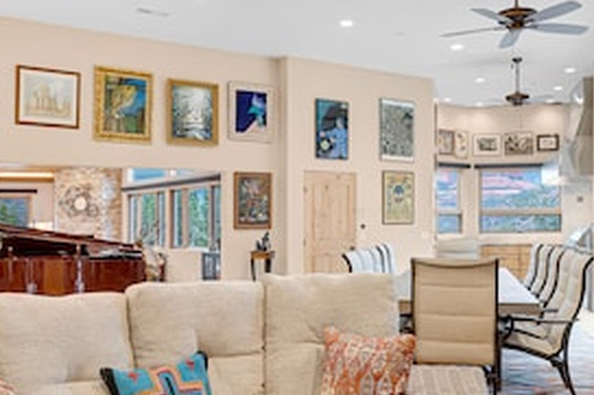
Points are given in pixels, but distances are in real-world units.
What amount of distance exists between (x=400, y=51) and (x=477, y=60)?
106 centimetres

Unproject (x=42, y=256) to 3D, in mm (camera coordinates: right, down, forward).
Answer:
(-1973, 470, 5245)

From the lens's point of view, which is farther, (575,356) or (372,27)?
(372,27)

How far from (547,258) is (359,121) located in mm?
3816

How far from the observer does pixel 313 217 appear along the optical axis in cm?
865

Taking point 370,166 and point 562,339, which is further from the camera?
point 370,166

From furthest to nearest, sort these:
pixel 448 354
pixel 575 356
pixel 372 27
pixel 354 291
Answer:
pixel 372 27 > pixel 575 356 > pixel 448 354 > pixel 354 291

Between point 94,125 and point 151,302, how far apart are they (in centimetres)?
543

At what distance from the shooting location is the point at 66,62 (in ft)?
24.5

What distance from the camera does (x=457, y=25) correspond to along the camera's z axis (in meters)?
7.43

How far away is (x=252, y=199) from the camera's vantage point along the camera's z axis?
8458 mm

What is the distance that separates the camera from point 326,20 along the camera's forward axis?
7.28 metres

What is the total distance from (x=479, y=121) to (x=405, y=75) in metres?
3.02

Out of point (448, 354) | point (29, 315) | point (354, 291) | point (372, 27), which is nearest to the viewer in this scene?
point (29, 315)

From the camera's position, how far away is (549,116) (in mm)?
11770

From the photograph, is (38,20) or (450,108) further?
(450,108)

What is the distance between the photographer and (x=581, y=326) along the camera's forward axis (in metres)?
8.04

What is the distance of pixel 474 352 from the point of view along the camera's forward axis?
4197 millimetres

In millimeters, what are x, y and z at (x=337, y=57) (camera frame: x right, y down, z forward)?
(532, -1777, 8760)

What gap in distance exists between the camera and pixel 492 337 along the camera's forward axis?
4.16 meters

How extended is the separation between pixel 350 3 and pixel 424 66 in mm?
2693

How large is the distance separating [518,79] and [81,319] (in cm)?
850

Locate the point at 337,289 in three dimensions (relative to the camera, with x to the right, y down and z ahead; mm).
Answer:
(177, 400, 2858)
